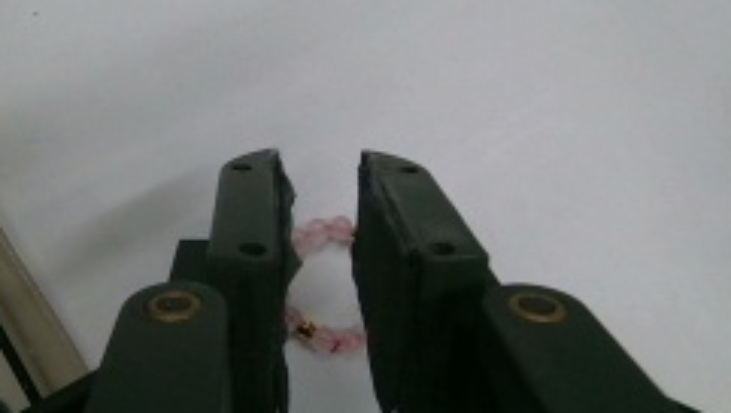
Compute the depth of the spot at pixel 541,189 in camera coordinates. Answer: 14.6cm
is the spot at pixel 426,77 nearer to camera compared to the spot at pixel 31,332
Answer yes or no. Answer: No
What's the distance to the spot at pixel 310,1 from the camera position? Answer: 14.3cm
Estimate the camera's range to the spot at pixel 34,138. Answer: 11.4cm
